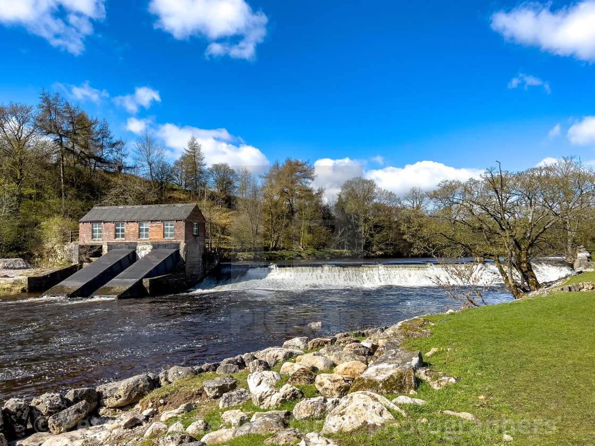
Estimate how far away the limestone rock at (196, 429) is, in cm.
501.2
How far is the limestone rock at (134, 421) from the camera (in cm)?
589.8
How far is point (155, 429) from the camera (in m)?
5.34
